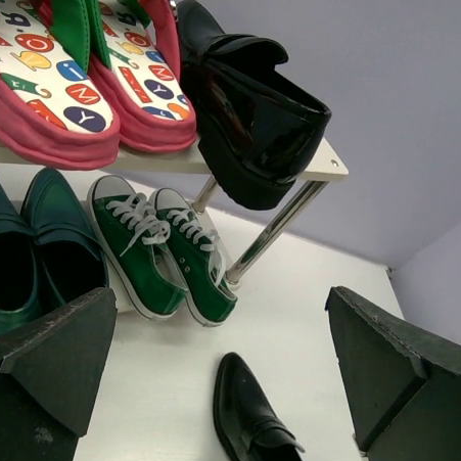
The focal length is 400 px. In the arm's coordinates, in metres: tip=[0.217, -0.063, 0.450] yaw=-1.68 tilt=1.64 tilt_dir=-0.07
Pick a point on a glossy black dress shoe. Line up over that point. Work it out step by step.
Glossy black dress shoe: at (262, 449)
Where the gripper would land: below the image
Offset right in the image ≈ 0.248 m
Offset up in the image ≈ 0.079 m
Image right, in the arm's axes = (cos(yaw), sin(yaw)) = (cos(-1.68), sin(-1.68)) = (-0.109, -0.994)
Image up, in the arm's axes = (-sin(yaw), cos(yaw)) = (0.994, -0.109)
Move = offset right × image right + offset up × image up = 0.248 × (-0.109, -0.994) + 0.079 × (0.994, -0.109) = (0.051, -0.255) m
New position = tip + move = (0.217, -0.063) + (0.051, -0.255) = (0.268, -0.318) m
Length of the move = √(0.051² + (-0.255)²) = 0.260 m
Already lined up (within 0.02 m)? 0.260 ≥ 0.02, so no
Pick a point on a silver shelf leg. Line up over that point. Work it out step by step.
Silver shelf leg: at (310, 189)
Where the gripper would land: below the image
Offset right in the image ≈ 0.198 m
Offset up in the image ≈ 0.343 m
Image right, in the arm's axes = (cos(yaw), sin(yaw)) = (cos(-1.68), sin(-1.68)) = (-0.109, -0.994)
Image up, in the arm's axes = (-sin(yaw), cos(yaw)) = (0.994, -0.109)
Move = offset right × image right + offset up × image up = 0.198 × (-0.109, -0.994) + 0.343 × (0.994, -0.109) = (0.319, -0.234) m
New position = tip + move = (0.217, -0.063) + (0.319, -0.234) = (0.536, -0.297) m
Length of the move = √(0.319² + (-0.234)²) = 0.396 m
Already lined up (within 0.02 m)? 0.396 ≥ 0.02, so no
